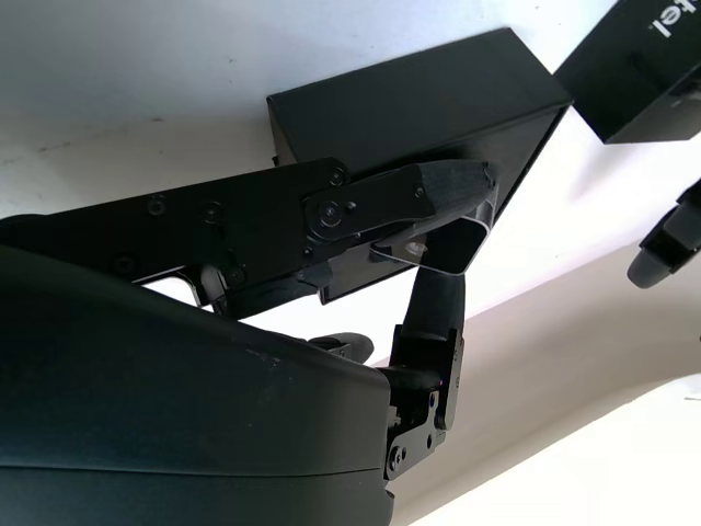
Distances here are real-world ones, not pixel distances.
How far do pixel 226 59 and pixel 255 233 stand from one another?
0.177ft

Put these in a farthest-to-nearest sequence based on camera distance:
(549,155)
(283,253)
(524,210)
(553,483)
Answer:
(553,483)
(524,210)
(549,155)
(283,253)

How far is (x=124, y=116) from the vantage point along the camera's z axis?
0.11 meters

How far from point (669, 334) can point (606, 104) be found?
1.11 meters

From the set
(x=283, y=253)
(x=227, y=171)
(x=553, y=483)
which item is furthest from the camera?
(x=553, y=483)

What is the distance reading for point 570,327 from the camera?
1.03m

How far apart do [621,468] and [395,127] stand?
3.213 ft

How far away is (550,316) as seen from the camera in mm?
1023

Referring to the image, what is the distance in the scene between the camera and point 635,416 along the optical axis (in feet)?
2.64

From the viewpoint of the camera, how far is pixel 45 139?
0.11 meters

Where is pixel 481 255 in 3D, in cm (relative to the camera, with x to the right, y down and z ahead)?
(11.0, -0.7, 39.1)

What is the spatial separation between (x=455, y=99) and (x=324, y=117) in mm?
39

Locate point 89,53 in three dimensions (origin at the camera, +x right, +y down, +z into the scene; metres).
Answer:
(-0.059, -0.046, 0.093)

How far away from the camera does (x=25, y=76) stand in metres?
0.09

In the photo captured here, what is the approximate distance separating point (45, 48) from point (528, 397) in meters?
1.06

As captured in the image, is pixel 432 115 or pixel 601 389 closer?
pixel 432 115

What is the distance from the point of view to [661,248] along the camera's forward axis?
0.763ft

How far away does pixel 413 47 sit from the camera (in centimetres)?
13.2

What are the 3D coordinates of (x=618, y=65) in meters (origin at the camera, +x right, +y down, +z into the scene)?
(0.096, -0.073, 0.158)

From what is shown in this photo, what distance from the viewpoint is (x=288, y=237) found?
88 mm

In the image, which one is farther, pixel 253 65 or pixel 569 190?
pixel 569 190

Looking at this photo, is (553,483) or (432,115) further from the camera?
(553,483)

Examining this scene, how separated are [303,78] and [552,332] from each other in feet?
3.40
